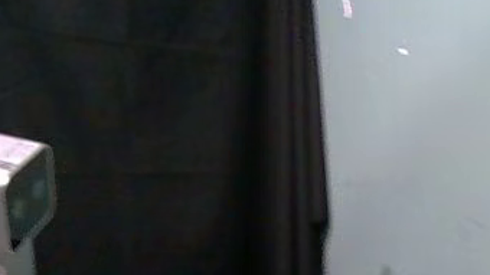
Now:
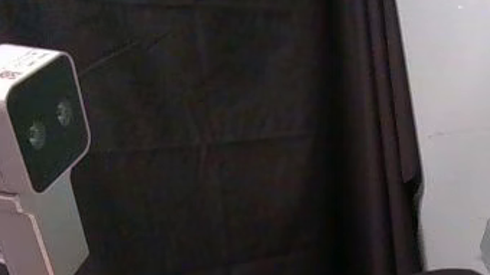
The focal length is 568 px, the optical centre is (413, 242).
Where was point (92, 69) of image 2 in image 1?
[14, 92]
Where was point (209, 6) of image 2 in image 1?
[141, 45]
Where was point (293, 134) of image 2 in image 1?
[210, 170]
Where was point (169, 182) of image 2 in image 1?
[82, 205]
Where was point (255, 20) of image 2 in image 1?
[184, 63]
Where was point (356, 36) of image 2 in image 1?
[279, 88]
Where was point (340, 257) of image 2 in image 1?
out of view
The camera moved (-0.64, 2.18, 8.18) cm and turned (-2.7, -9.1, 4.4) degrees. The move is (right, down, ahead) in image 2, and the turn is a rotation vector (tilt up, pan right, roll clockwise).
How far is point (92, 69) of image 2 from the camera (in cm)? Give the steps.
In image 1: (14, 92)
Lens distortion: too large to triangulate
Estimated depth: about 68.0 cm
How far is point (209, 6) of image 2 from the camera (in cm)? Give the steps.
In image 1: (141, 45)
Lens distortion: small
Without the rotation = (141, 45) rotated by (2.7, 9.1, -4.4) degrees = (227, 45)
Parallax in y = 45 - 6 = 39 px
Pixels from centre = 45 - 242 = -197 px
Depth = (focal length * move down - pixels from centre * move ahead) / parallax = (568 * 2.18 - (-197) * 8.18) / 39 = (1238.24 - (-1611.46)) / 39 = 2849.7 / 39 = 73.1 cm
